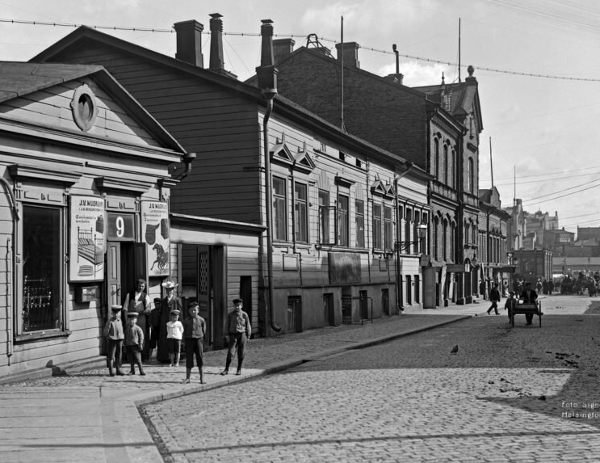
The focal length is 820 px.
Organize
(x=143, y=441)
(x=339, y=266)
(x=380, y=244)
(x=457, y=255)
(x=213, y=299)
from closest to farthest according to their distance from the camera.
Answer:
(x=143, y=441)
(x=213, y=299)
(x=339, y=266)
(x=380, y=244)
(x=457, y=255)

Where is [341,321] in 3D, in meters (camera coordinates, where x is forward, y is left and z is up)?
(30.43, -1.52, -3.34)

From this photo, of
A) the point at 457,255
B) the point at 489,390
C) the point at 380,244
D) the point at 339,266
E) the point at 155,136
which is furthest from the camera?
the point at 457,255

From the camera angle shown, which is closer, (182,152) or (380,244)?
(182,152)

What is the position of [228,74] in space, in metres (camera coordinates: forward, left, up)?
(25.94, 2.24, 4.95)

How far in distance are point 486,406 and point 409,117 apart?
109 ft

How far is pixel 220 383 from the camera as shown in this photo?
1402 cm

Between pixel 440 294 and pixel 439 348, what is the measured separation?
26.0m

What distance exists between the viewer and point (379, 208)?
1421 inches

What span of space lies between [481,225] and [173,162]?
47.2 meters

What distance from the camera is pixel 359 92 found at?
43.2 metres

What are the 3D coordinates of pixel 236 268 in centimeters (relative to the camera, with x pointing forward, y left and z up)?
(2242, 174, -101)

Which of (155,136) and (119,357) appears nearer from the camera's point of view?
(119,357)

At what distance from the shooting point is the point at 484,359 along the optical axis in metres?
18.0

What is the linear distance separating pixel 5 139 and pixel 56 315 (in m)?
3.31

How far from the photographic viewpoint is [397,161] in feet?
124

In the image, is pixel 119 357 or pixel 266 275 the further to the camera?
pixel 266 275

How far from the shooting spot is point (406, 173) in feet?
131

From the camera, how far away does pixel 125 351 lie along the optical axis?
54.5 ft

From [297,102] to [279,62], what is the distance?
7.65 ft

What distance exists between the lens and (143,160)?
56.9 feet

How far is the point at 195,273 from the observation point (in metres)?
20.9

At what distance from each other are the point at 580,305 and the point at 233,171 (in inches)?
1279
